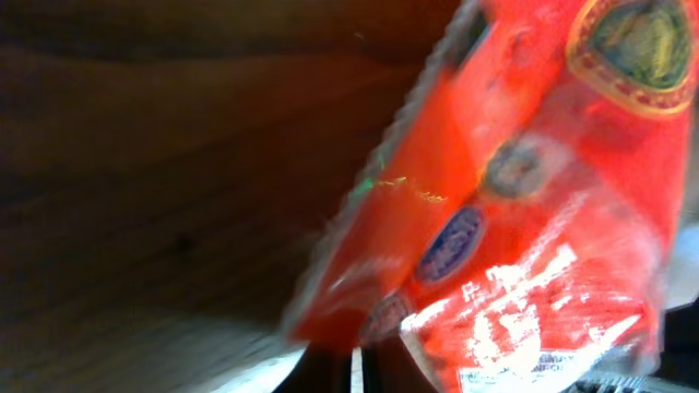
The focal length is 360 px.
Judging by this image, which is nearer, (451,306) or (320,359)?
(320,359)

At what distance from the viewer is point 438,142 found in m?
0.080

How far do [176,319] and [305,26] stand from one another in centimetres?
6.0

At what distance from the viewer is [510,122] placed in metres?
0.087

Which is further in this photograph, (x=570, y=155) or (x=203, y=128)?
(x=570, y=155)

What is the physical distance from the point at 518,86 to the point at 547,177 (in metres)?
0.027

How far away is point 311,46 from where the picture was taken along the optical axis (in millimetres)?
64

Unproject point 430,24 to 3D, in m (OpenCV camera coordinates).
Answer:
(0.017, -0.038, 0.077)

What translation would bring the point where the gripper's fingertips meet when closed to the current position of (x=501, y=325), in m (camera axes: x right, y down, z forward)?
(0.042, 0.001, 0.001)

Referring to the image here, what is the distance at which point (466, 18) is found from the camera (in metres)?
0.079

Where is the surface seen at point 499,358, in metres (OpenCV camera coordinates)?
(0.042, 0.046, 0.099)

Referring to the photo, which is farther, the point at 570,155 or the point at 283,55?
the point at 570,155

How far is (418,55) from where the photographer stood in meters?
0.078

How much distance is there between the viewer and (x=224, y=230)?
0.068m

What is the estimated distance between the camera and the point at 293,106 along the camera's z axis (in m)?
0.067

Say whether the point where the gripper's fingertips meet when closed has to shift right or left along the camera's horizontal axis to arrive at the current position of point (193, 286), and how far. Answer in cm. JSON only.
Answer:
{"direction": "left", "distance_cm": 3.0}

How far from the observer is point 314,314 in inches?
3.25

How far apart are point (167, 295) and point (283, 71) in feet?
0.153

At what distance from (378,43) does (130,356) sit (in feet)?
0.255

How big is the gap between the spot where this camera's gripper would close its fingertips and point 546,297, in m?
0.055

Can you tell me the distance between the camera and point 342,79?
0.070 metres

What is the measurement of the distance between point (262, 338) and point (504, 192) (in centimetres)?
7.0

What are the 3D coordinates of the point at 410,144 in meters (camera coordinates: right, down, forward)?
(0.013, -0.011, 0.078)
